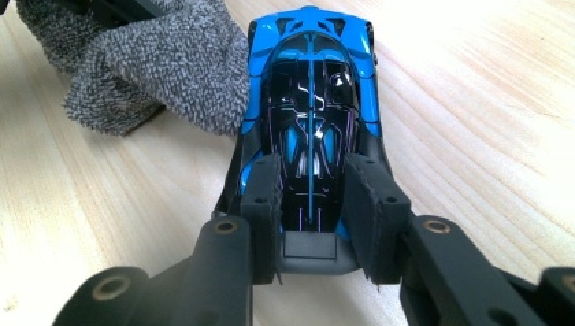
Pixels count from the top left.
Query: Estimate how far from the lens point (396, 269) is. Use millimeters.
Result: It's about 75 millimeters away.
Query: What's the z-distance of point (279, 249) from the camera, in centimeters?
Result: About 8.5 centimeters.
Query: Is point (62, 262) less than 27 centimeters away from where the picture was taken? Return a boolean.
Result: true
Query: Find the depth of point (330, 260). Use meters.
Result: Roughly 0.088 meters from the viewpoint.
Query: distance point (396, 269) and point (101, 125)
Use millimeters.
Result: 147 millimeters or so.
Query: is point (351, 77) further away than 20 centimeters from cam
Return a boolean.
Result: false
